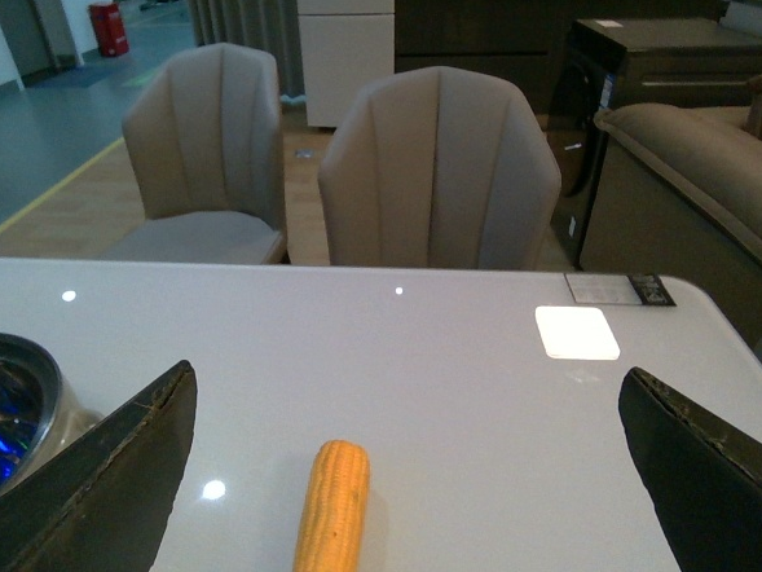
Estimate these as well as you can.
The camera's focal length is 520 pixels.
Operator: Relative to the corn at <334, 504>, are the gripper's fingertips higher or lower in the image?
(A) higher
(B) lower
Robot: (A) higher
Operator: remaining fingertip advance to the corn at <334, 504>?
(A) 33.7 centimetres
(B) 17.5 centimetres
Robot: (B) 17.5 centimetres
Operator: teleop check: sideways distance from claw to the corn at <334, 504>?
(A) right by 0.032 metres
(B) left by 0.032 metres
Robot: (B) left by 0.032 metres
